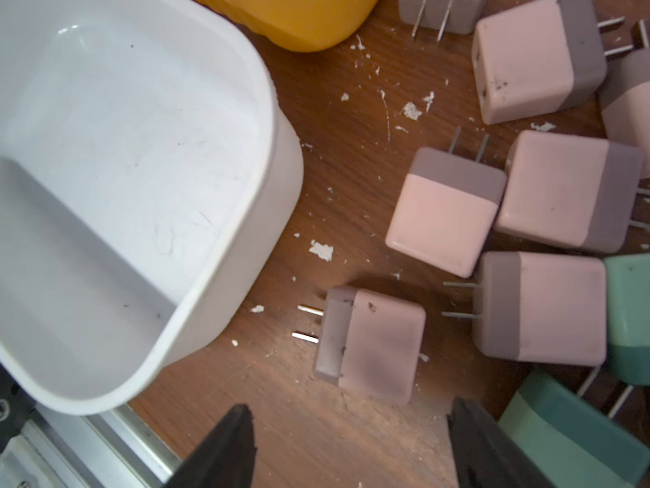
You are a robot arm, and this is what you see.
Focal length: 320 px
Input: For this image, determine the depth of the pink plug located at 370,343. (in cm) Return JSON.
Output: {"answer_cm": 14.8}
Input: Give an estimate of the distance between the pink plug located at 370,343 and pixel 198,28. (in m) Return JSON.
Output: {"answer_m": 0.151}
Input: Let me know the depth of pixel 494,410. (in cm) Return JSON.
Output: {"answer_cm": 14.9}
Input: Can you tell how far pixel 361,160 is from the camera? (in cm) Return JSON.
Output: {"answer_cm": 18.3}
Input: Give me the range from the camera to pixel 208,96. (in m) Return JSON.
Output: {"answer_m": 0.207}
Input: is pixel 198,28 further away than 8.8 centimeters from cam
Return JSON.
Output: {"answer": true}
